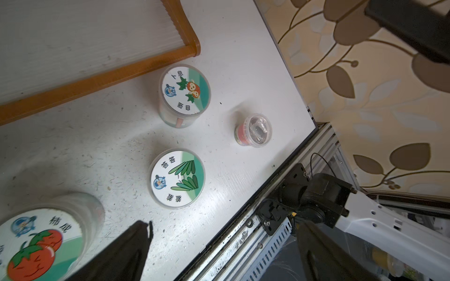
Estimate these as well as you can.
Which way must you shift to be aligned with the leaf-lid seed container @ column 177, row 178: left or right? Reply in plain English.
With the gripper as reference, the leaf-lid seed container sits to the left.

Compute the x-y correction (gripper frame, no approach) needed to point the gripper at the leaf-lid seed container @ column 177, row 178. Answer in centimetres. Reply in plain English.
To center the leaf-lid seed container @ column 177, row 178 on the tool axis, the gripper moves 6.8 centimeters left and 6.1 centimeters down.

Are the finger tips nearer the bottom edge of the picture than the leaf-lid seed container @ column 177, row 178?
Yes.

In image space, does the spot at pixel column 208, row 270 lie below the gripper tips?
Yes.

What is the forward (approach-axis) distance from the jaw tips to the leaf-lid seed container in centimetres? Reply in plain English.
In the pointing direction, the distance still to close between the jaws and the leaf-lid seed container is 11.7 centimeters.

